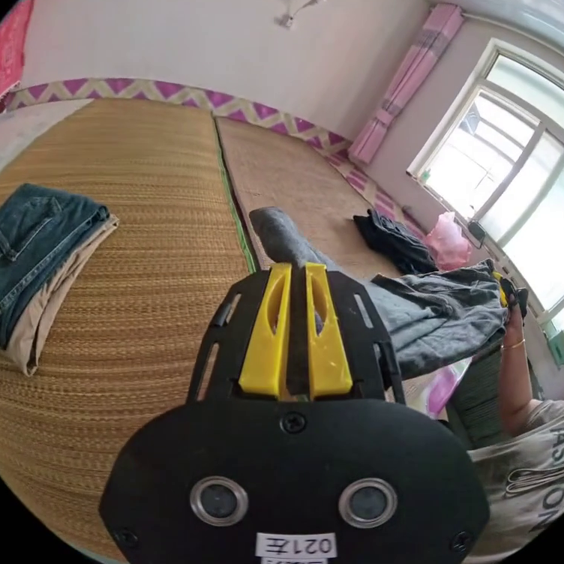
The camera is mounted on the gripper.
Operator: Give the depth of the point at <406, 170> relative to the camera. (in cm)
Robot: 170.9
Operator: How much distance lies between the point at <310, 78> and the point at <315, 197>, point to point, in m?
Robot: 1.521
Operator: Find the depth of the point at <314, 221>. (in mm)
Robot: 897
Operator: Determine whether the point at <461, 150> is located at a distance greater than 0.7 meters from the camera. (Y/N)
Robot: Y.
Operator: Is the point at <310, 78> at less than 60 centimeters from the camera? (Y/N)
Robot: N.
